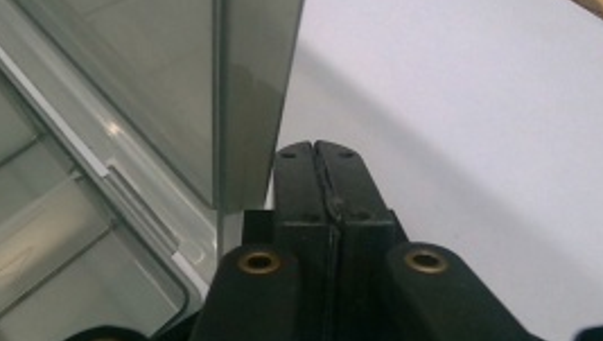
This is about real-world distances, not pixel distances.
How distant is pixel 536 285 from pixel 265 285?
13.8 centimetres

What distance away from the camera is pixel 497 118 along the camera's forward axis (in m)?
0.20

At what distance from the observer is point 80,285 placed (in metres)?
0.16

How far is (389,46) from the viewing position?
0.708ft

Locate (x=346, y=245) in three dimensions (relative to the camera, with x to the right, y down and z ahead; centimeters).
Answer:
(0.7, 1.2, 7.9)

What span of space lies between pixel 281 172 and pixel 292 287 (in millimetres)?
33

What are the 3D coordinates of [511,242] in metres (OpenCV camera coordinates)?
(0.074, 0.025, 0.180)

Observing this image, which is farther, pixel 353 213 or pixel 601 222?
pixel 601 222

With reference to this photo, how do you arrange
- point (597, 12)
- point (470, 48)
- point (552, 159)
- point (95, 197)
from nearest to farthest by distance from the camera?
point (95, 197) < point (552, 159) < point (470, 48) < point (597, 12)

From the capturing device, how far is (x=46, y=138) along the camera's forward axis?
0.585ft

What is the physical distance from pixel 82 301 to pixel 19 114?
0.223 feet

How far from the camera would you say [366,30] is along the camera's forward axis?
219 mm

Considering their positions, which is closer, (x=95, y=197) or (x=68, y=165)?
(x=95, y=197)

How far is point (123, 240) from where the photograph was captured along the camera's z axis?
6.48 inches

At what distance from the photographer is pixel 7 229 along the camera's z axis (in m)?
0.12

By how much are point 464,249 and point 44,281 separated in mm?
142

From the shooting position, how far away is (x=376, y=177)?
0.613 feet

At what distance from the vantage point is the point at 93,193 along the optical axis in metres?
0.14

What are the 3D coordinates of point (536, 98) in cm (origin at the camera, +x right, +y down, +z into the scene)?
(9.7, -3.0, 21.0)

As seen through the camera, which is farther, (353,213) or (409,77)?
(409,77)

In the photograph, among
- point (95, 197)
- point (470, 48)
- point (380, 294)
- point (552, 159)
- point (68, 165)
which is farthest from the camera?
point (470, 48)

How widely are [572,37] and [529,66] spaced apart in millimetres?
30

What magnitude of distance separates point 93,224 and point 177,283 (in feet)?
0.11
